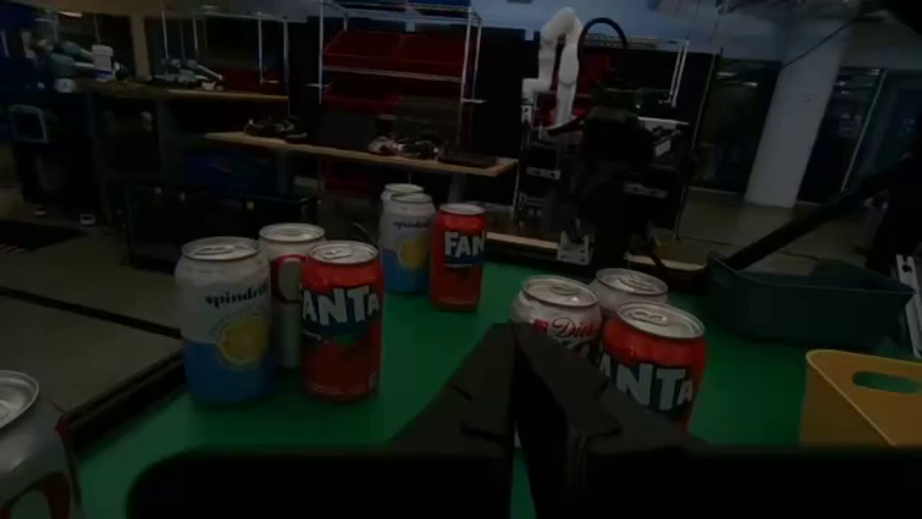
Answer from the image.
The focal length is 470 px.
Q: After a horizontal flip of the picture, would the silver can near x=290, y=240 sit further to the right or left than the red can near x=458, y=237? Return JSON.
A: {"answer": "right"}
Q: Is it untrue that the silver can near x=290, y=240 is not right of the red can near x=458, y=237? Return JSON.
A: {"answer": "no"}
